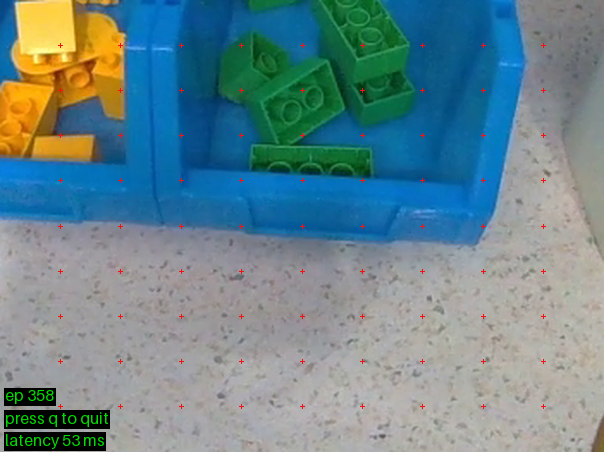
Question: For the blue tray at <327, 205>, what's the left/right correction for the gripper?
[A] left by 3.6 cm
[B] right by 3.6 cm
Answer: B

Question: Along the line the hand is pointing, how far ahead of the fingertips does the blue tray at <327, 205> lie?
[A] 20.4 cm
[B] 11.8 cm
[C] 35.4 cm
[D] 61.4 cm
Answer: A

